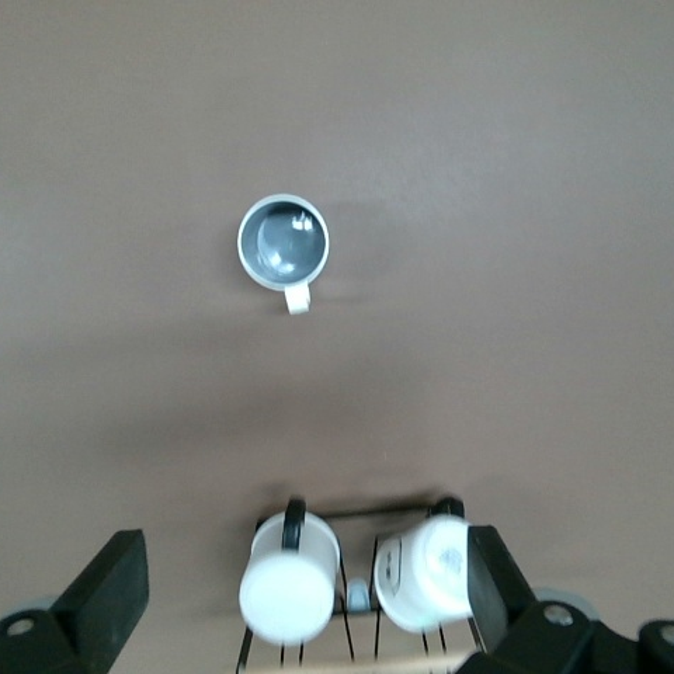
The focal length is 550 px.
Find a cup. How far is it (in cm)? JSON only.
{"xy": [288, 586], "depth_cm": 48.3}
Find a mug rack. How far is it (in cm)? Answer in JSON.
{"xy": [357, 649], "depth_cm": 62.0}
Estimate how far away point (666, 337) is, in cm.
60.0
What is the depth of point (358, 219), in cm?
57.6
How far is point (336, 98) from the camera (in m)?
0.554
